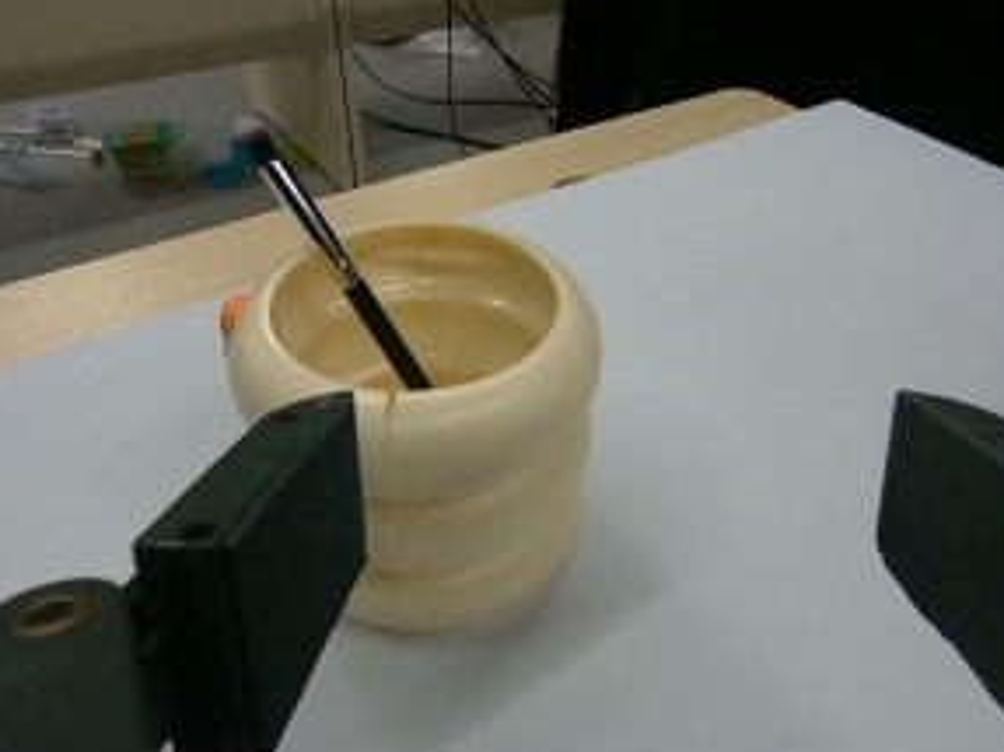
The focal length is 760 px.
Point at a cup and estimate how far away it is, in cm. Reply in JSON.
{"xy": [474, 445], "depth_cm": 18.2}
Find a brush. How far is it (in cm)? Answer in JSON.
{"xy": [397, 355], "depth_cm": 22.8}
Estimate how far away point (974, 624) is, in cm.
8.4
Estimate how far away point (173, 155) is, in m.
1.80
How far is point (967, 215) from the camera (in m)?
0.48
